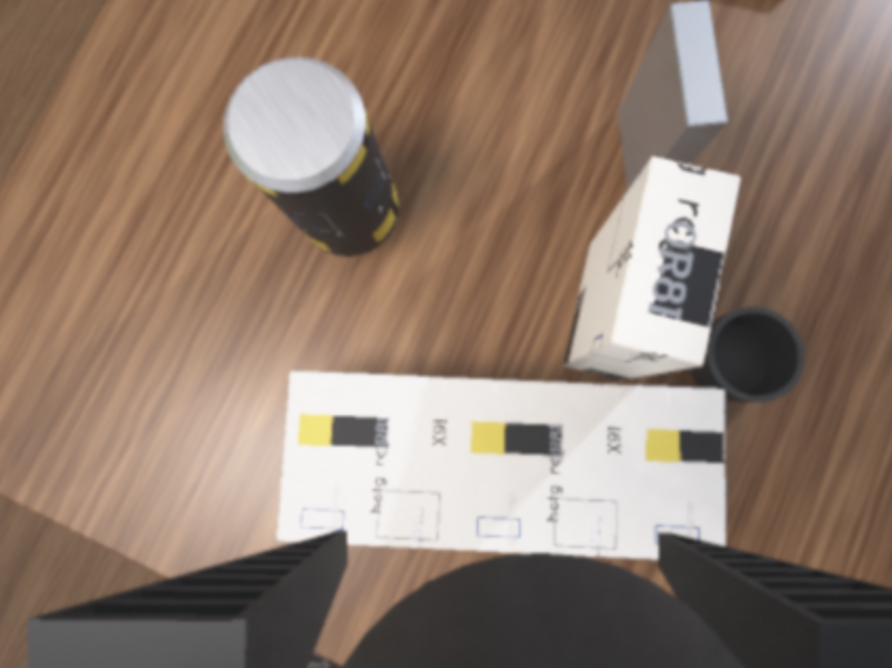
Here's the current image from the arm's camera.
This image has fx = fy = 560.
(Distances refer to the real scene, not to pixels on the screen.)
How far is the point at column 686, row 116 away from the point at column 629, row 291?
10 cm

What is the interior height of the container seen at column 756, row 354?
3 cm

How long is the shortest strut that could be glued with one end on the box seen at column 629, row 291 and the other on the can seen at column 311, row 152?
13 cm

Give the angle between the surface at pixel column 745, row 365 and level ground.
0 degrees

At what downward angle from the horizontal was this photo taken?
82 degrees

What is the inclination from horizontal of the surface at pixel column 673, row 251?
0 degrees

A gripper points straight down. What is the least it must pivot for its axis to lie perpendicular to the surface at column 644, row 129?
90 degrees

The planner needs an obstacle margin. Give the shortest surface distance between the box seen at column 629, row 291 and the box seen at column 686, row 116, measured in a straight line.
3 cm

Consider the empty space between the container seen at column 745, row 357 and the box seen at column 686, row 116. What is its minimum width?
9 cm

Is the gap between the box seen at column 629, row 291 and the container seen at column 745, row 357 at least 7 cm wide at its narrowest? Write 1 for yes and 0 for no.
0

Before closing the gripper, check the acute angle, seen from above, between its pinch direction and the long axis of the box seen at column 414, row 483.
2 degrees

